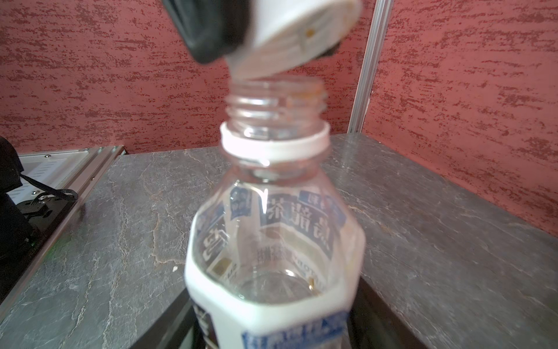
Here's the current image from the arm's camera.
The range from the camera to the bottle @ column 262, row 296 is 6 cm.
